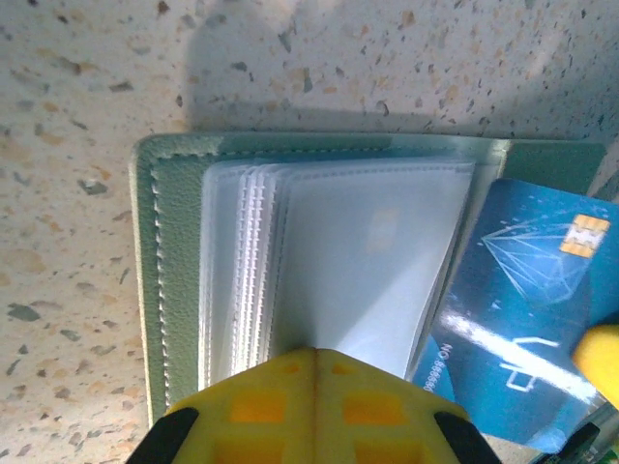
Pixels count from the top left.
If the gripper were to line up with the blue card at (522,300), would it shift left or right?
Confirmed: right.

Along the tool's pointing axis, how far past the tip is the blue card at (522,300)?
Close to 0.9in.

